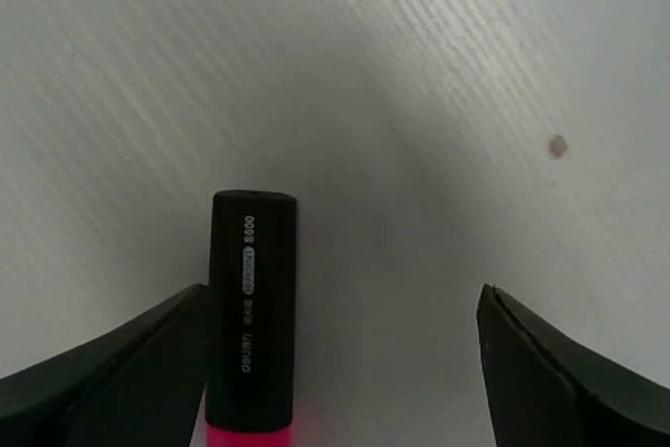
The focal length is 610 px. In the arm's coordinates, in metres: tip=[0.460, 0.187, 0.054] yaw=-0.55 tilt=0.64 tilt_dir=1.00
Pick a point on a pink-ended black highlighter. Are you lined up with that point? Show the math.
Pink-ended black highlighter: pixel (253, 228)
Going straight down, the gripper lands at: (349, 254)
Gap right in the image ≈ -0.027 m
Gap up in the image ≈ 0.011 m
Image right, in the arm's axes = (cos(yaw), sin(yaw)) = (cos(-0.55), sin(-0.55)) = (0.853, -0.523)
Image up, in the arm's axes = (-sin(yaw), cos(yaw)) = (0.523, 0.853)
Move = gap right * image right + gap up * image up = -0.027 * (0.853, -0.523) + 0.011 * (0.523, 0.853) = (-0.017, 0.024) m
New position = tip + move = (0.460, 0.187) + (-0.017, 0.024) = (0.443, 0.211) m
Length of the move = sqrt((-0.017)^2 + 0.024^2) = 0.029 m
Lined up (within 0.02 m)? 0.029 >= 0.02, so no
